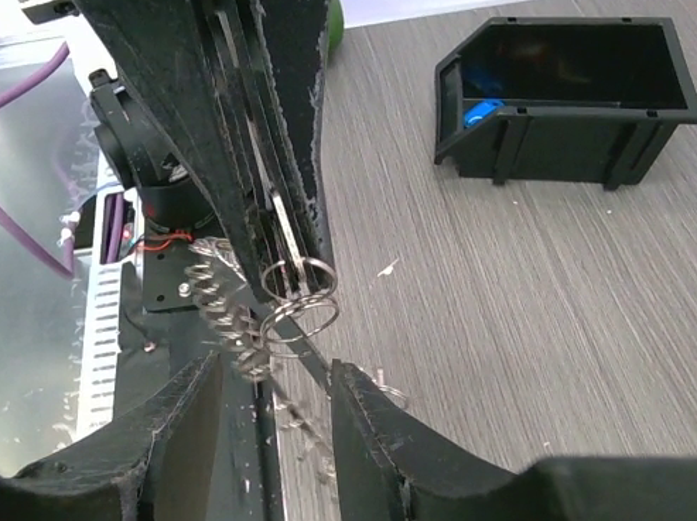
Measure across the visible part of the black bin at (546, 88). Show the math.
True size ≈ 13.0 cm
Edges: (569, 19), (569, 180)
Size in the image = 180 - 19 = 161 px
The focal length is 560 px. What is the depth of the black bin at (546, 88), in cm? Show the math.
Depth = focal length · true size / size in the image = 560 · 13.0 / 161 = 45.2 cm
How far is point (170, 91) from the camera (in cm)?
10.1
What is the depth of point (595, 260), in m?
0.419
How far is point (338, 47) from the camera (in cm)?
57.9
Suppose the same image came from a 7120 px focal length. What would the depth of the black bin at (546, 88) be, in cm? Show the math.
Depth = focal length · true size / size in the image = 7120 · 13.0 / 161 = 574.9 cm
